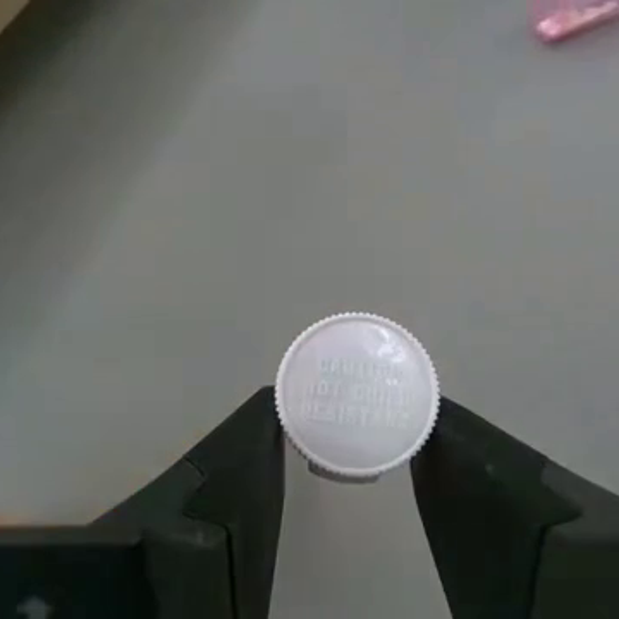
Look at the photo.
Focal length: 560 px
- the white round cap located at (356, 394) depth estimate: 8.5 cm
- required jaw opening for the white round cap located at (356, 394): 2.5 cm
